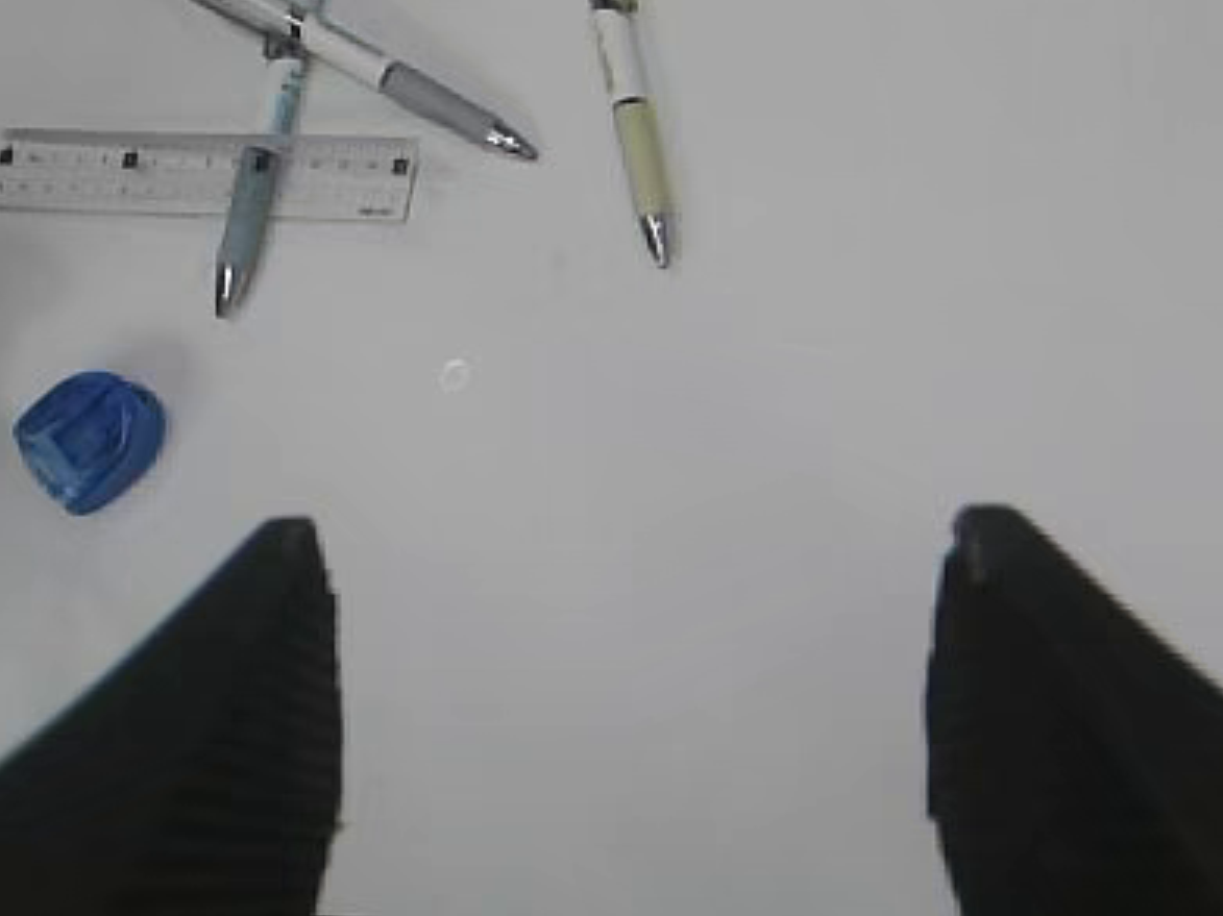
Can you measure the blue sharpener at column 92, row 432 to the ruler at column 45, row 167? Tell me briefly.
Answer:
The distance is about 10.4 cm.
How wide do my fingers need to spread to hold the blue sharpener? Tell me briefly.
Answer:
4.2 cm wide.
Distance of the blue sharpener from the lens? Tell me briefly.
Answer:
Its depth is about 47.9 cm.
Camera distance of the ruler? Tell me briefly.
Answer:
Depth: 52.9 cm.
